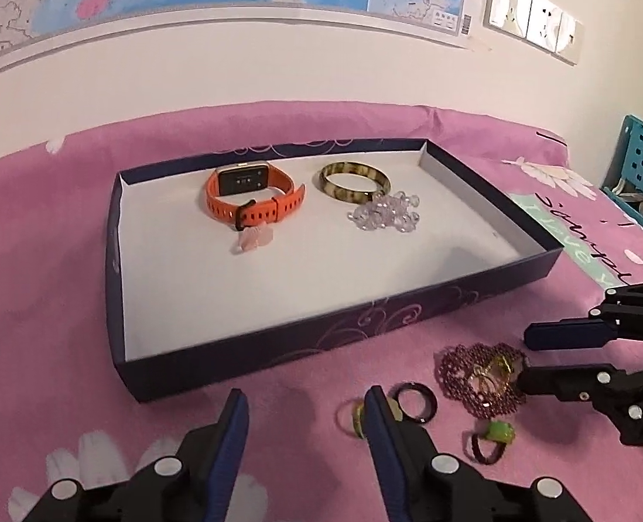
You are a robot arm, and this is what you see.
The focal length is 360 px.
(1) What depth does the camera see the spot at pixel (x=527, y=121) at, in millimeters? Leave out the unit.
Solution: 515
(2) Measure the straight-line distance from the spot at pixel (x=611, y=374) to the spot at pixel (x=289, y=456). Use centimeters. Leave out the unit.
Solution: 15.8
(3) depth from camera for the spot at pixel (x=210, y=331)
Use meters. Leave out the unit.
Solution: 0.176
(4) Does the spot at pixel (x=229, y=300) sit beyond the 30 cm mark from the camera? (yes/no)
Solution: no
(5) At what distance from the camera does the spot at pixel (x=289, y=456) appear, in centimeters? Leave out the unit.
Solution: 13.2
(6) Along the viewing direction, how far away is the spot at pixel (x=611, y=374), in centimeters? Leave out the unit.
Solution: 12.6
